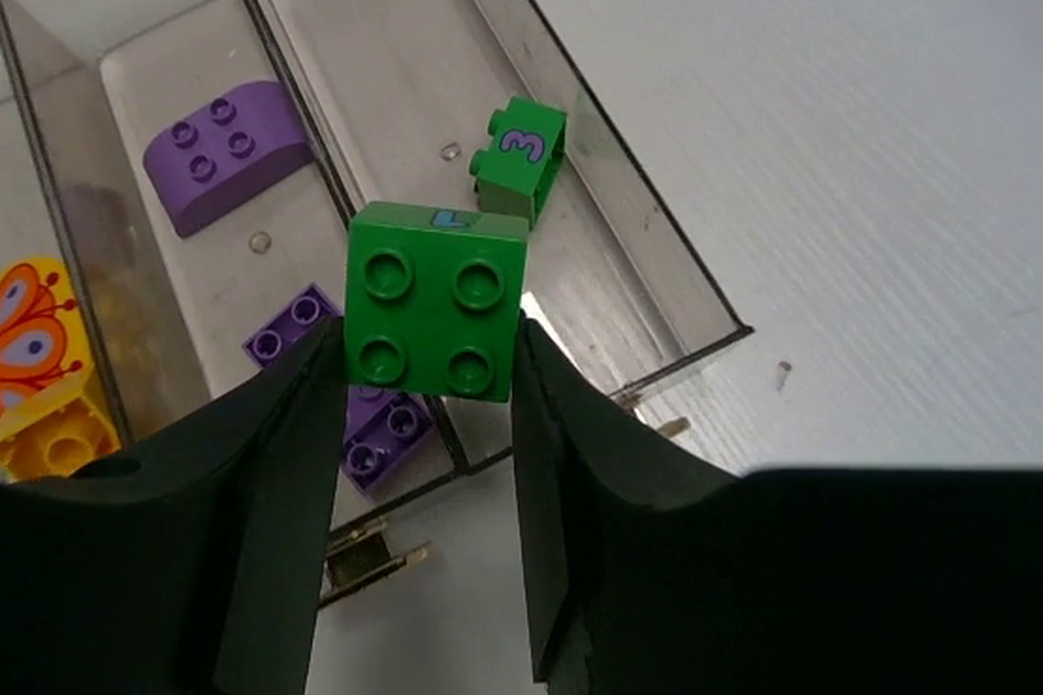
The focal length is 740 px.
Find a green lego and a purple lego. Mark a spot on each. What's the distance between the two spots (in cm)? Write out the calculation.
Green lego: pixel (433, 272), depth ≈ 13.2 cm
Purple lego: pixel (221, 157), depth ≈ 26.4 cm
Difference across the image ≈ 9.0 cm
Depth difference = 26.4 - 13.2 = 13.2 cm
Distance = √(difference across the image² + depth difference²) = √(9.0² + 13.2²) = 16.0 cm
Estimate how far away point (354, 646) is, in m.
0.232
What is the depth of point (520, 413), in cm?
12.3
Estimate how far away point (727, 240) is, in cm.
25.7
